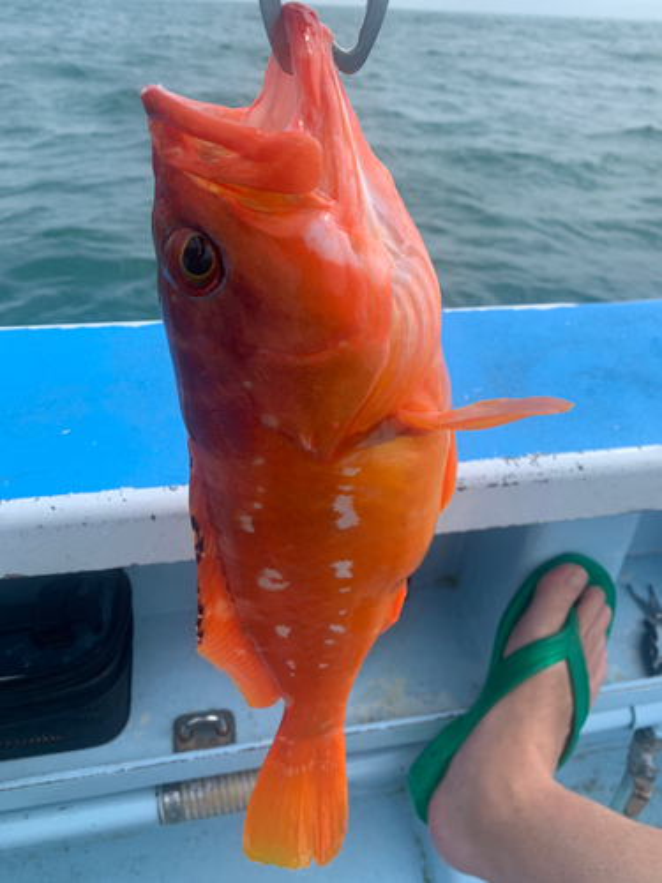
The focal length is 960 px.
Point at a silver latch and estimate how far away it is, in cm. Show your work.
Location: (203, 730)
Edge pixels: (173, 737), (233, 724)
Span in pixels = √((233 - 173)² + (737 - 724)²) = 61 px
Real span ≈ 4.9 cm
Depth = focal length · real span / span in pixels = 960 · 4.9 / 61 = 77.1 cm
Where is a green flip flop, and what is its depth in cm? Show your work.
Location: (514, 675)
Edge pixels: (415, 806), (606, 573)
Span in pixels = √((606 - 415)² + (806 - 573)²) = 301 px
Real span ≈ 24.8 cm
Depth = focal length · real span / span in pixels = 960 · 24.8 / 301 = 79.1 cm
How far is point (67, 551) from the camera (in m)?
0.585
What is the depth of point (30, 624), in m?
0.719
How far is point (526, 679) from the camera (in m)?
0.790
